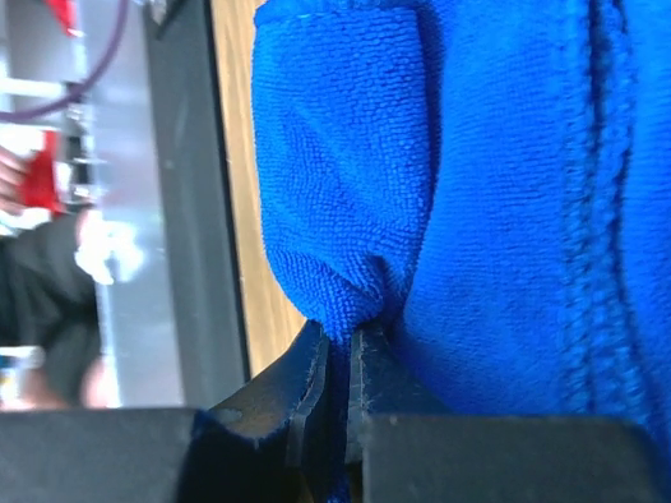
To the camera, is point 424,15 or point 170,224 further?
point 170,224

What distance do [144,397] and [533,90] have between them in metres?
0.55

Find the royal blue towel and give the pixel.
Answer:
[338, 174]

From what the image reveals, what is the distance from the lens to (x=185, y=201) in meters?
0.35

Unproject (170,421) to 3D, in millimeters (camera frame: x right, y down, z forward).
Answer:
(-11, 11, 34)

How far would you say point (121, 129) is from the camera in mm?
520

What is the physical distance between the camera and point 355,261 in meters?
0.12

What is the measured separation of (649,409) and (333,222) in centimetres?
7.6

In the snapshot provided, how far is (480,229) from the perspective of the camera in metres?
0.10

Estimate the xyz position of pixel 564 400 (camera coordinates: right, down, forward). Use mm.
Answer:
(43, 28, 92)

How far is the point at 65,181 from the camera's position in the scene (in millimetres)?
830

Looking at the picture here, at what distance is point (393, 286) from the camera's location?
0.408 feet

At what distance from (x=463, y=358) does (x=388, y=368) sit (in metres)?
0.02

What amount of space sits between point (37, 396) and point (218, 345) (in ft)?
2.76

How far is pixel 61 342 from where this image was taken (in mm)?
1005

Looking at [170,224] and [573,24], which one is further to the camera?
[170,224]

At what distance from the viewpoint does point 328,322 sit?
0.12m

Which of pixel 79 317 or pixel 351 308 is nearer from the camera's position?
pixel 351 308
